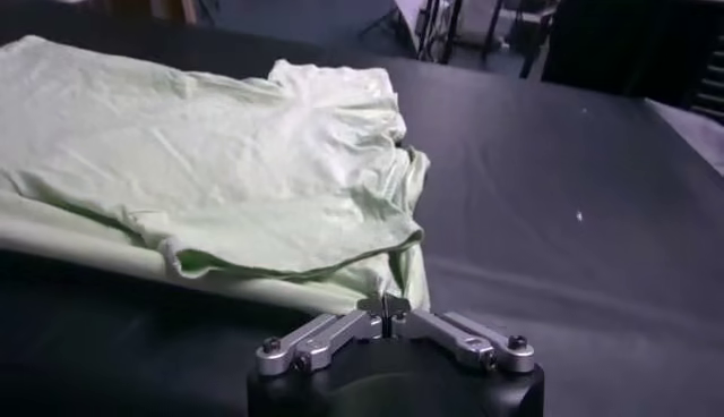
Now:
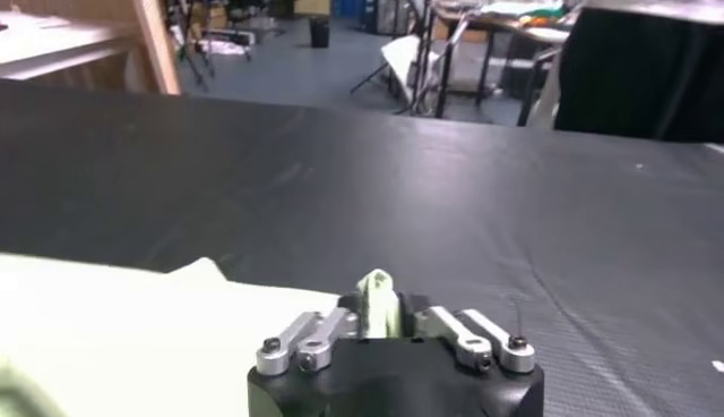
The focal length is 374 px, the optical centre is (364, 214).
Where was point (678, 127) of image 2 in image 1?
[641, 86]
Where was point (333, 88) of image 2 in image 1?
[340, 31]
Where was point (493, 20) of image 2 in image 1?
out of view
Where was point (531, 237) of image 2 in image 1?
[491, 147]
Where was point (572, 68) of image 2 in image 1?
[562, 27]
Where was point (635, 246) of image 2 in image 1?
[561, 158]
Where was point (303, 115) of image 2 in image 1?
[330, 52]
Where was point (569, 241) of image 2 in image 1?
[517, 152]
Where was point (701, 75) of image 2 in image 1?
[667, 41]
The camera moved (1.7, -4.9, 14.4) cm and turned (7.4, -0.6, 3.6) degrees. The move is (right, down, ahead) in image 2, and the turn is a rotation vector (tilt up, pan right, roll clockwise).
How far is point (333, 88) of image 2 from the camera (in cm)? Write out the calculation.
Match in image 1: (340, 31)
Lens distortion: small
Corrected for the turn = (340, 31) rotated by (-7.4, 0.6, -3.6) degrees = (336, 89)
Disparity in x = 336 - 333 = 3 px, too small to triangulate
Depth by eye ≈ 338.8 cm
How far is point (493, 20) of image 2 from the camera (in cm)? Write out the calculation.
Match in image 1: out of view, so can't triangulate
Depth by eye ≈ 155.6 cm
